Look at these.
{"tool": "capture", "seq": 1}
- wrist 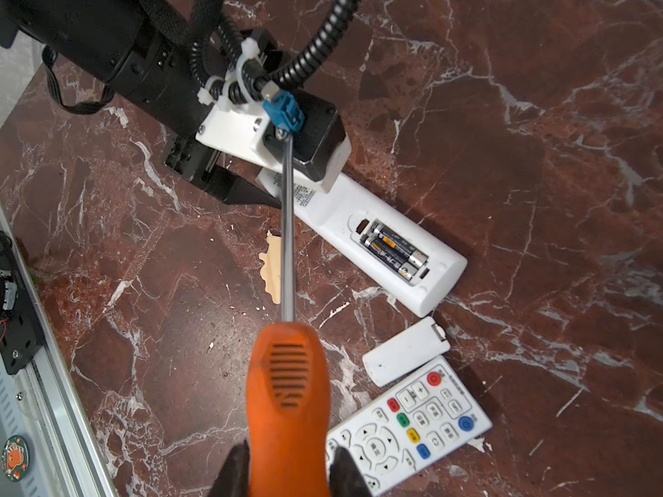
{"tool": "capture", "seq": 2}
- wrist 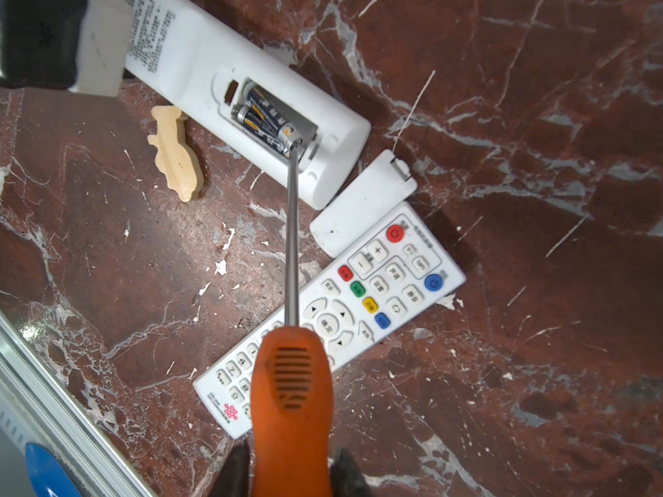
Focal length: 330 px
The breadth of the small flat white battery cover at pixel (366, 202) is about 2.4 cm.
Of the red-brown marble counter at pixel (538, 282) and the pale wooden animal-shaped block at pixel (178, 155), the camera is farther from the pale wooden animal-shaped block.
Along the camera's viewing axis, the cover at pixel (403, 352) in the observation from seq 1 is 23.9 cm out.
